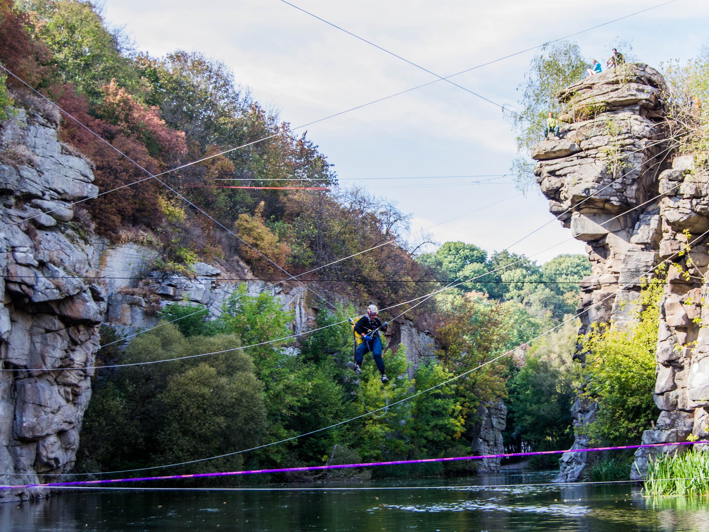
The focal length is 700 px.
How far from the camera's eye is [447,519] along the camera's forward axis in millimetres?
17131

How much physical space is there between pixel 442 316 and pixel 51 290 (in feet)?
107

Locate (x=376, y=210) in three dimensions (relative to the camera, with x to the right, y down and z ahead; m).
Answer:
(1.56, -3.89, 49.23)

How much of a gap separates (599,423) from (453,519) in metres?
10.7

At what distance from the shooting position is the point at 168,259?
35910 millimetres

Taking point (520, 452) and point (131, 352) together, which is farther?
point (520, 452)

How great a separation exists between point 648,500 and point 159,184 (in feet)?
93.7

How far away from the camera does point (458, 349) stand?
160ft

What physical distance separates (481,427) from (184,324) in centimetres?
2563

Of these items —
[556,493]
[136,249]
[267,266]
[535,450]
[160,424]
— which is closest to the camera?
[556,493]

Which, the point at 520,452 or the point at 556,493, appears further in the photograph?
the point at 520,452

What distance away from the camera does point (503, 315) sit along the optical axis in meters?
51.1

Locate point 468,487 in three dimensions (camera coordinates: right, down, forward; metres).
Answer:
(5.01, 9.74, 30.75)

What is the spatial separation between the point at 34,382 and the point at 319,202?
2404 centimetres

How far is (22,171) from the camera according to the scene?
25472mm

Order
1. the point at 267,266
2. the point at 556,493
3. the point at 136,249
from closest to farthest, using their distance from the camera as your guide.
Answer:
the point at 556,493 → the point at 136,249 → the point at 267,266

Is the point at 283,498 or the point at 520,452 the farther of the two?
the point at 520,452

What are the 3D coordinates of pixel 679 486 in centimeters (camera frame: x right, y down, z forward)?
(903, 611, 1925)

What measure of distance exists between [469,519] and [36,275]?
1680cm

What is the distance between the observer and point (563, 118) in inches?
1163

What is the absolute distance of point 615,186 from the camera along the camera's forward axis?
88.9ft

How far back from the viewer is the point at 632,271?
26858 mm

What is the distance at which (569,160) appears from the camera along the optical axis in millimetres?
28351
